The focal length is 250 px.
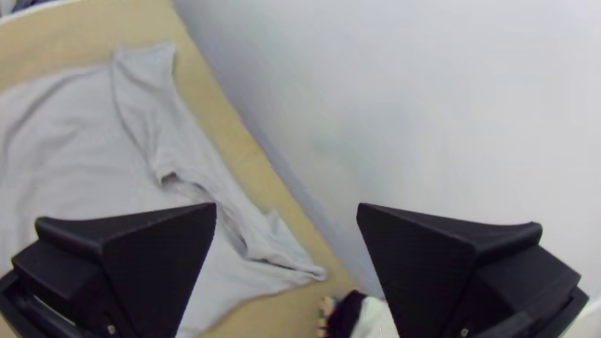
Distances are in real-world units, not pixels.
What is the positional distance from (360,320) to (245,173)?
1.141 ft

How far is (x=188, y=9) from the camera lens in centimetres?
59.3

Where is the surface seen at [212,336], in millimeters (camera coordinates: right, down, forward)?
(-130, 261, 293)

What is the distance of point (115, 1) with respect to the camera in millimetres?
403

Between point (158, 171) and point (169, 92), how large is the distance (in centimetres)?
17.4

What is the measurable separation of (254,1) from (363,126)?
1.242 feet

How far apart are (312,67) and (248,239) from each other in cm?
34.7

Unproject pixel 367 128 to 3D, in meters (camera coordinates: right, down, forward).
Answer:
(0.126, -0.073, 0.442)

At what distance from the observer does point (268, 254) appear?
417 millimetres

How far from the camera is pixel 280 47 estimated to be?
1.570 feet

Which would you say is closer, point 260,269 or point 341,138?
point 260,269

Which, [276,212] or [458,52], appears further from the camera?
[276,212]

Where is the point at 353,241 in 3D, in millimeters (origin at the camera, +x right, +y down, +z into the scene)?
(130, 179, 573)

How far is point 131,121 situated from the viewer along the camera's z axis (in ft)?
1.173

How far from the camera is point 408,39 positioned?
327 millimetres

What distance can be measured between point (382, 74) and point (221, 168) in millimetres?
333

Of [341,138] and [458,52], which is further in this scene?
[341,138]

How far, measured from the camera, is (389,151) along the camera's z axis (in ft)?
1.427

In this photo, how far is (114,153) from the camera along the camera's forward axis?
315 mm

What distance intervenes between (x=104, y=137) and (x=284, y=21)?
41.8 centimetres

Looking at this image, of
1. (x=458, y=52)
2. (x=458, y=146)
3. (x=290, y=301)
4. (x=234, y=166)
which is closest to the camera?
(x=458, y=52)

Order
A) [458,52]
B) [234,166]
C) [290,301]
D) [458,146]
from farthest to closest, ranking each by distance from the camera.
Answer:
1. [234,166]
2. [290,301]
3. [458,146]
4. [458,52]

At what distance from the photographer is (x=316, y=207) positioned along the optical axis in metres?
0.597
